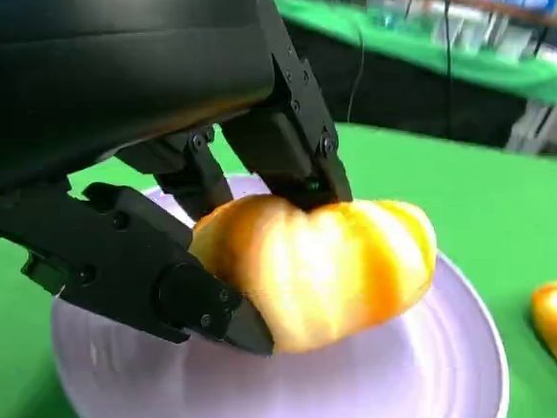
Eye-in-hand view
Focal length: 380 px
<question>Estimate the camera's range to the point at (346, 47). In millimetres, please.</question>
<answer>Approximately 735 mm.</answer>
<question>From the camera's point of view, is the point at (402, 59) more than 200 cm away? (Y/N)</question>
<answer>N</answer>
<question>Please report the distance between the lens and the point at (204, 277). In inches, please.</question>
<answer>The depth is 3.9 in.</answer>
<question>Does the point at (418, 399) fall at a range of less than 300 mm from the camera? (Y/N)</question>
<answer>Y</answer>
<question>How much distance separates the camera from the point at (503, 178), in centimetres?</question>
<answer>Approximately 40.8 cm.</answer>
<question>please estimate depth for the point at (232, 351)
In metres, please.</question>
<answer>0.165 m, roughly.</answer>
